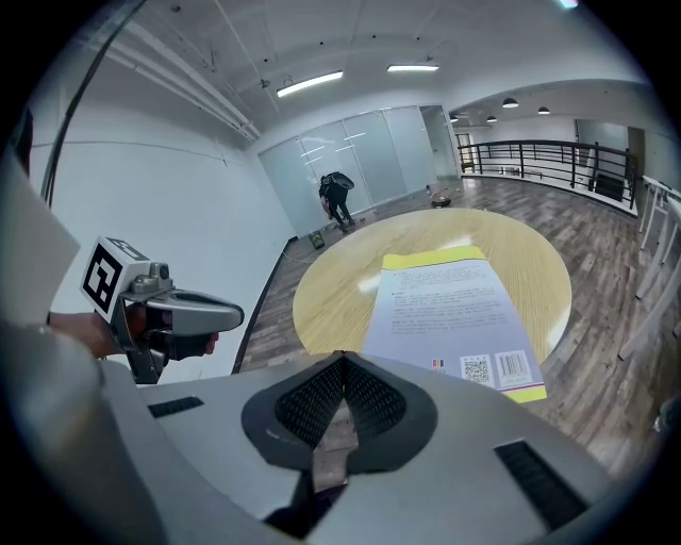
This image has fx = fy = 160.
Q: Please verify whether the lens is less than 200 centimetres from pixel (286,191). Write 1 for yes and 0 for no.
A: 0
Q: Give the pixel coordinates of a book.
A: (452,310)
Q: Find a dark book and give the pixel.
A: Not in this picture
